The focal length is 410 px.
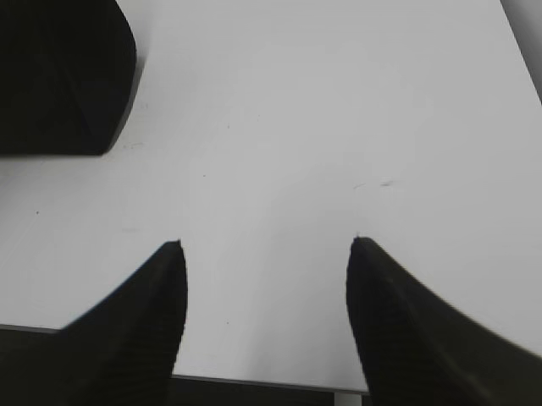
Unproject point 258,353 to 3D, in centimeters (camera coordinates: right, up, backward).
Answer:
(-1.0, -12.2, -30.7)

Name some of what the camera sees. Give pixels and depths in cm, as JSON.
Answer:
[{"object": "bag", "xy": [59, 76], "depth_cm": 34.0}]

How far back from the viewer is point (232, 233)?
36.4 centimetres

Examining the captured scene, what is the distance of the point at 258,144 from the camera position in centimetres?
42.4

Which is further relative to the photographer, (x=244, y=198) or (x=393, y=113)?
(x=393, y=113)

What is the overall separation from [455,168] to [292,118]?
17.0 cm

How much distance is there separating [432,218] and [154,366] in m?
0.328

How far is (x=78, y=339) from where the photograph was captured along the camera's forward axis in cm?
7.2

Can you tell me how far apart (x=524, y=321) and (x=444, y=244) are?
8.1 centimetres

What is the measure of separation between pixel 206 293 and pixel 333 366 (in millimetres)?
111

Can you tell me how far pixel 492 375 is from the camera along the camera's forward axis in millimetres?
61

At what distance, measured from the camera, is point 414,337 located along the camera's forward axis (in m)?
0.075

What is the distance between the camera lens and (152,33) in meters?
0.529

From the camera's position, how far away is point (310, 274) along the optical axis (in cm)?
34.2

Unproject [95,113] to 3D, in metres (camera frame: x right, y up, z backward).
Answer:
(-0.164, 0.069, -0.387)

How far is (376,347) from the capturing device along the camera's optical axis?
9.8cm

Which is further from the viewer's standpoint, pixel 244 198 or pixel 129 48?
pixel 129 48

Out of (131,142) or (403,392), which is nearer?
(403,392)
